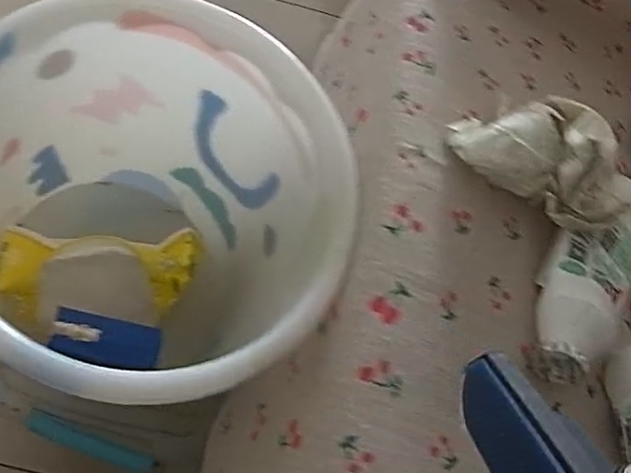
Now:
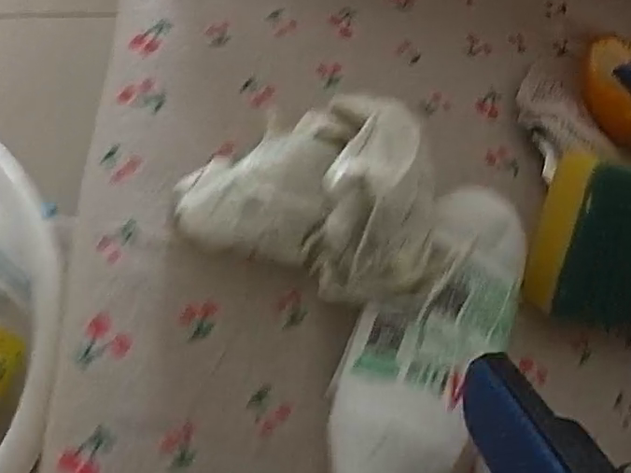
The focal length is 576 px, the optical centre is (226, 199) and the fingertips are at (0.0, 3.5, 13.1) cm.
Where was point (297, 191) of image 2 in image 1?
[536, 147]
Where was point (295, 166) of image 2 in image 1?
[537, 131]
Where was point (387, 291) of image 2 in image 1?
[588, 220]
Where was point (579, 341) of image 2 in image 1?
out of view
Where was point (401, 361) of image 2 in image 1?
[587, 269]
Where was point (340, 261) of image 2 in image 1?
[563, 195]
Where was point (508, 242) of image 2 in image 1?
out of view
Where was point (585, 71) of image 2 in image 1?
out of view
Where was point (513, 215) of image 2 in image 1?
out of view
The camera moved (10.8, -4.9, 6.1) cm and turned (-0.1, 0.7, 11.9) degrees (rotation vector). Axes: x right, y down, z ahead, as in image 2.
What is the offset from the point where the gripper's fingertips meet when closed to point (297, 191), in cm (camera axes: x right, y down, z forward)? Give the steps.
In image 1: (536, 147)
Lens distortion: too large to triangulate
Estimated depth ≈ 16.9 cm
Right of the camera = (x - centre x) · depth / focal length = (297 - 226) · 16.9 / 576 = 2.1 cm
Down from the camera = (y - centre y) · depth / focal length = (191 - 199) · 16.9 / 576 = -0.2 cm
From the fingertips = (right, down, depth) - fingertips = (2.1, -0.2, 16.9) - (0.0, 3.5, 13.1) = (2.1, -3.7, 3.8) cm
Would the fingertips close on that exact spot? no
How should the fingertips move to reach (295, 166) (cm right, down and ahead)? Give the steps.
In image 1: (537, 131)
Lens distortion: too large to triangulate
Estimated depth ≈ 17.1 cm
Right of the camera = (x - centre x) · depth / focal length = (295 - 226) · 17.1 / 576 = 2.0 cm
Down from the camera = (y - centre y) · depth / focal length = (166 - 199) · 17.1 / 576 = -1.0 cm
From the fingertips = (right, down, depth) - fingertips = (2.0, -1.0, 17.1) - (0.0, 3.5, 13.1) = (2.0, -4.5, 4.0) cm
Would the fingertips close on that exact spot? no
